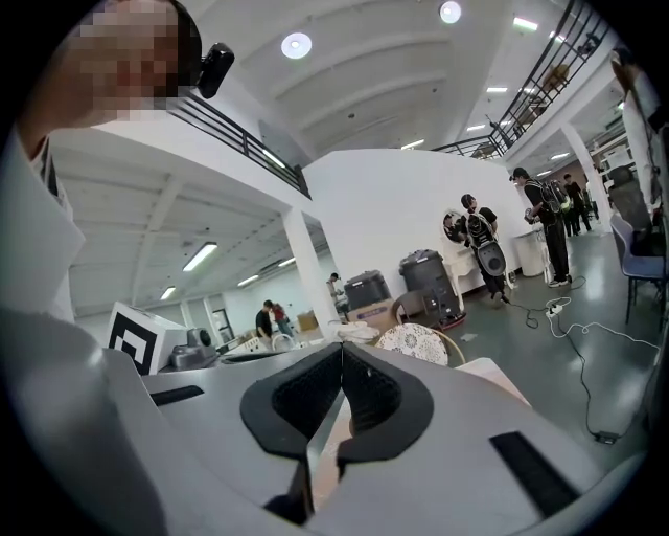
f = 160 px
- Could you estimate how far point (373, 198) is from the camera? Round it. Reply in plain English.
- 2.7 metres or so.
- In this image, is point (363, 262) over 6 metres away from the camera? Reply YES or NO.
- NO
- Which object lies further away from the lens, point (295, 177) or point (416, 239)? Reply in plain English.
- Point (295, 177) is further away.
- depth from camera for point (337, 332)
Round it. Reply in plain English.
- Roughly 1.4 metres.
- How far away does point (307, 308) sit from the point where this was shot? Round it. Reply in plain English.
- Looks like 5.3 metres.
- What's the as-the-crow-flies distance from point (363, 262) to point (337, 332)? Round it. Reply in plain English.
- roughly 1.6 metres
